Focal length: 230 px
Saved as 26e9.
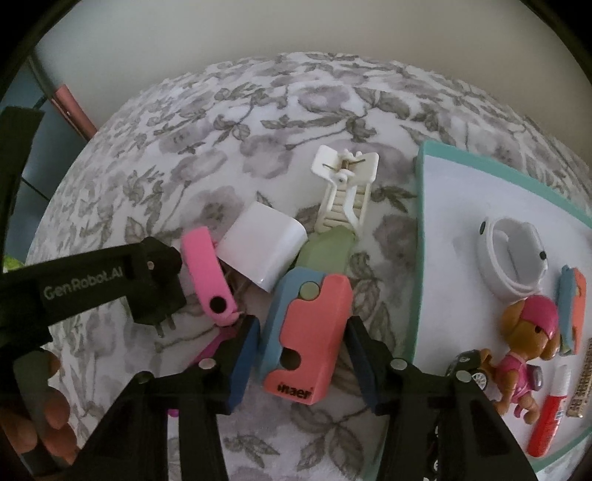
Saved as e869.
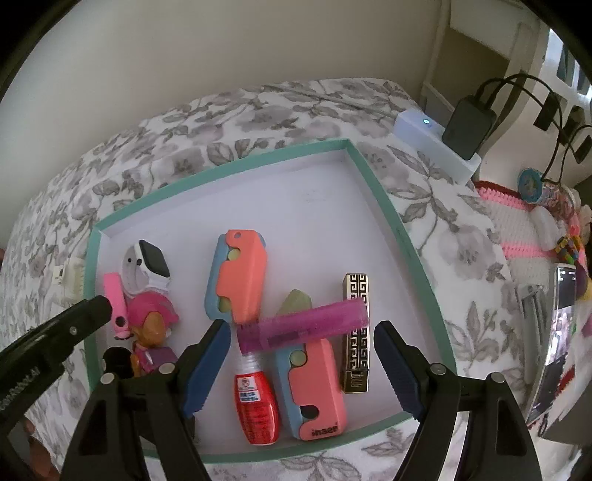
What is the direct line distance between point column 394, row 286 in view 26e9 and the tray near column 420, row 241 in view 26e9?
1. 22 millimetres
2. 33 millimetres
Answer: 2. 33 millimetres
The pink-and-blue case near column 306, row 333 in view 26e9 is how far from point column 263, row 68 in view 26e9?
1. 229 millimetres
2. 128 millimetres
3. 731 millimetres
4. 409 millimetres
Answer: 4. 409 millimetres
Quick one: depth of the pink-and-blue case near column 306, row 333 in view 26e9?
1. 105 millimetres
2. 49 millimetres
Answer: 1. 105 millimetres
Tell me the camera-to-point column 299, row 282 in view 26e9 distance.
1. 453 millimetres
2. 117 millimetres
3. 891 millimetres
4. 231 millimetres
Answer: 2. 117 millimetres
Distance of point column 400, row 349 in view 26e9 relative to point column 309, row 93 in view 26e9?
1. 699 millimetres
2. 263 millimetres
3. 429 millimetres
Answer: 2. 263 millimetres
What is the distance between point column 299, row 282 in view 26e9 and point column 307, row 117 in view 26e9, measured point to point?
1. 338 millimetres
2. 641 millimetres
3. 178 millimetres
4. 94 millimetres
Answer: 3. 178 millimetres
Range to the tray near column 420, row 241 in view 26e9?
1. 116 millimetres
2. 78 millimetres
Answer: 1. 116 millimetres
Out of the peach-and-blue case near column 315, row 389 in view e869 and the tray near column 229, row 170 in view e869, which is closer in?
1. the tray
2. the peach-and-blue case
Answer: 2. the peach-and-blue case
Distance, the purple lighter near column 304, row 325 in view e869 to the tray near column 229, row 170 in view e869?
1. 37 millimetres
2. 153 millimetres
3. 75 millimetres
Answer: 2. 153 millimetres
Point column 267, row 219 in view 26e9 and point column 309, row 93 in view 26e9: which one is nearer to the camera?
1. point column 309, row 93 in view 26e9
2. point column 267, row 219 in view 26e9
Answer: 2. point column 267, row 219 in view 26e9
